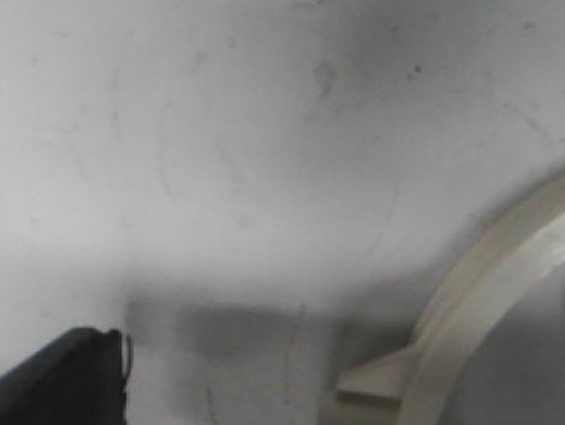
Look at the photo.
**Question:** From where this photo was taken, how far away is the spot at pixel (x=322, y=333)? (Unit: mm) Number only.
**Answer:** 133

**Question:** From where this photo was taken, how far away is the spot at pixel (x=458, y=410)? (Unit: mm) Number only.
**Answer:** 132

**Question:** Find the distance between the spot at pixel (x=247, y=5) and the camera. (Unit: mm) Number only.
**Answer:** 125

**Question:** Where along the depth axis is the spot at pixel (x=185, y=279), counting from the camera? (Unit: mm) Number only.
**Answer:** 134

**Question:** Guess how far the spot at pixel (x=270, y=265) is from the lens. (Unit: mm) Number only.
**Answer:** 132

**Question:** So how far away from us is the spot at pixel (x=510, y=273) in this picture? (Unit: mm) Number only.
**Answer:** 113

